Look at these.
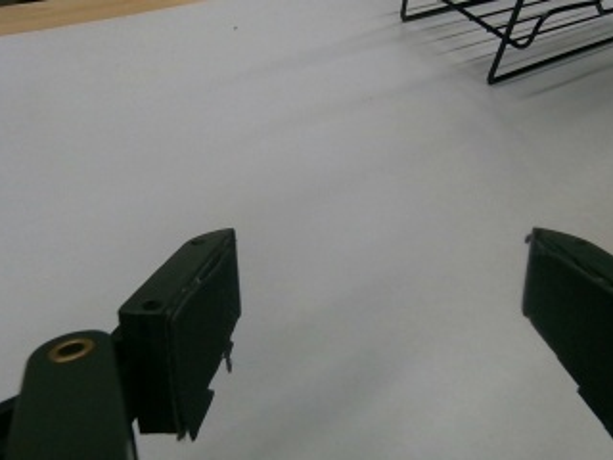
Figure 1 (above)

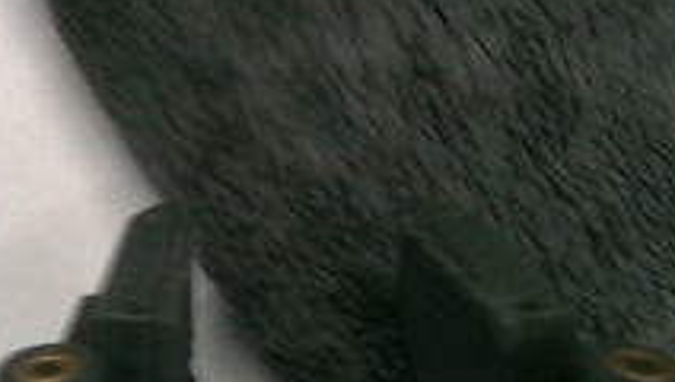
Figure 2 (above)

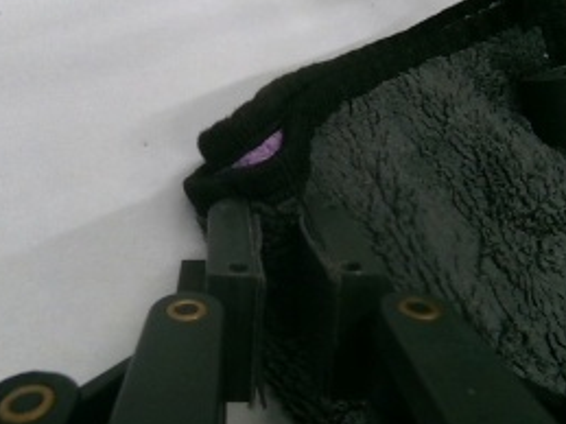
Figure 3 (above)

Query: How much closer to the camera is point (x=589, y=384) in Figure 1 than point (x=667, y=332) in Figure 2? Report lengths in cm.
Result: 5.4 centimeters.
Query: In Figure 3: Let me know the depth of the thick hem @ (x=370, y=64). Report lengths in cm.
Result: 13.7 centimeters.
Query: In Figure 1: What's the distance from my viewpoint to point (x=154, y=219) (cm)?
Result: 20.8 centimeters.
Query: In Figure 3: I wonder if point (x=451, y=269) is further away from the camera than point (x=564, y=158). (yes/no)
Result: No.
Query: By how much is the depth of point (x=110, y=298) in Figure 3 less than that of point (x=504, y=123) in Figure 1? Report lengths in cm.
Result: 16.9 centimeters.
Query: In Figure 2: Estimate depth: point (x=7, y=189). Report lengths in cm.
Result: 12.6 centimeters.
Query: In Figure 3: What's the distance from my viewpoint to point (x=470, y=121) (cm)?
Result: 14.4 centimeters.
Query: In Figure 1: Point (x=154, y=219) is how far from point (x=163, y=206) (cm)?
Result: 0.9 centimeters.
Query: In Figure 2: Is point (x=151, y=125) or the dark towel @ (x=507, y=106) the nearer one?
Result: Point (x=151, y=125).
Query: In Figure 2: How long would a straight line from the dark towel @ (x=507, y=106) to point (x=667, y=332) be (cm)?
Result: 5.3 centimeters.
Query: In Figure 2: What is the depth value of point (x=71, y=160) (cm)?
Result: 13.3 centimeters.
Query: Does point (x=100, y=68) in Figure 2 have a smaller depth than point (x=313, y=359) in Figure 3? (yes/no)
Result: No.
